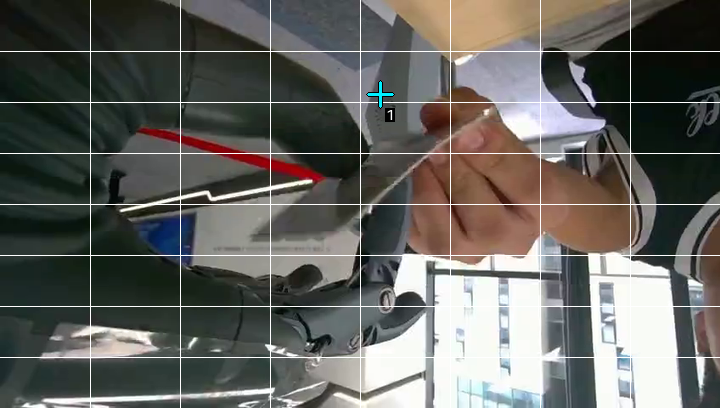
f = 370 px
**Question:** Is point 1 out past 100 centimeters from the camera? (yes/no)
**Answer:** yes

